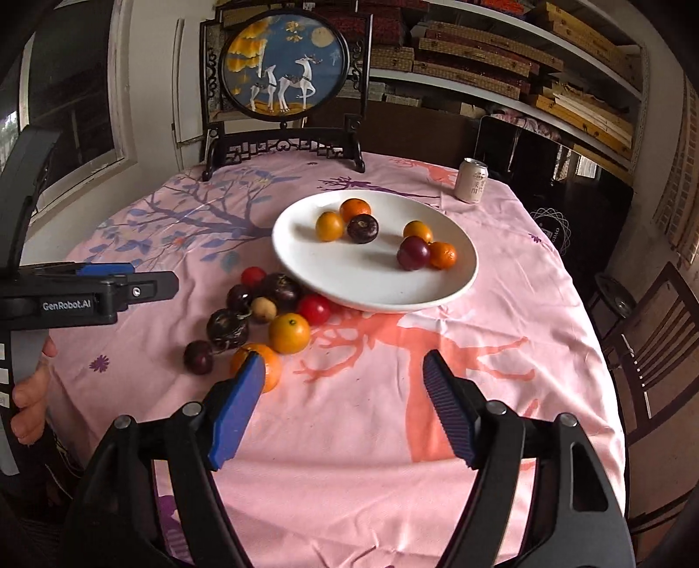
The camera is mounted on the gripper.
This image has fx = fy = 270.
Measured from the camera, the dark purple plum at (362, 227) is 34.2 centimeters away.
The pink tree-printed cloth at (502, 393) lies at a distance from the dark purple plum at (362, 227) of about 25.4 centimeters.
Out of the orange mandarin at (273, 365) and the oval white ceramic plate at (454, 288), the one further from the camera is the oval white ceramic plate.
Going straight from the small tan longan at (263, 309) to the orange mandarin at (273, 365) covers 6.5 centimeters.
